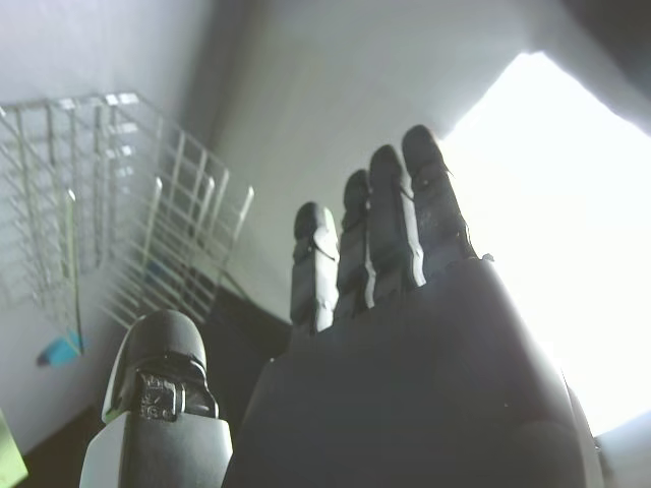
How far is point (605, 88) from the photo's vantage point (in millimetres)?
343

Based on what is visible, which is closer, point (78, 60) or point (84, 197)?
point (78, 60)

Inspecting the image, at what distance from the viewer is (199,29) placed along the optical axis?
1.166ft

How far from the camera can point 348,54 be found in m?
0.39

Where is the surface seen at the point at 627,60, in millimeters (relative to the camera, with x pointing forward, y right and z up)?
(326, 279, 200)

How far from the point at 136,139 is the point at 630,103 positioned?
539 millimetres

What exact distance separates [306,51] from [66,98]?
0.25m

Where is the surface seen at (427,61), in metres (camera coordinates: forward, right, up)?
(0.378, 0.090, 0.224)

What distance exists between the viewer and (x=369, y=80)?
402 mm

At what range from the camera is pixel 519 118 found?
14.97 inches

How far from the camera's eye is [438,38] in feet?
1.20

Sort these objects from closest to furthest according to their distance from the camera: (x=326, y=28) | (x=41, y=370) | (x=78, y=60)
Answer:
(x=78, y=60) → (x=326, y=28) → (x=41, y=370)

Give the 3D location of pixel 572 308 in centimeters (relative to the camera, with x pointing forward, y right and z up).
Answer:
(47.5, 31.8, -7.0)

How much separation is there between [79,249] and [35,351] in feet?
0.72

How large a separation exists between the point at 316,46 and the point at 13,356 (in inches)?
23.96

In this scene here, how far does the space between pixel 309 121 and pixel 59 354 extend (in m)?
0.56

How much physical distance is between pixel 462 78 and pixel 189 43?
301 mm

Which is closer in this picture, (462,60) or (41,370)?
(462,60)

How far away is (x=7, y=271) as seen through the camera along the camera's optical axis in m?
0.38

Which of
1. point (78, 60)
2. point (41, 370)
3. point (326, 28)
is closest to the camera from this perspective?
point (78, 60)

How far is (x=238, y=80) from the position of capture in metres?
0.44

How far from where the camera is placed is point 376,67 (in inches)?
15.46

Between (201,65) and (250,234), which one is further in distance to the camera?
(250,234)
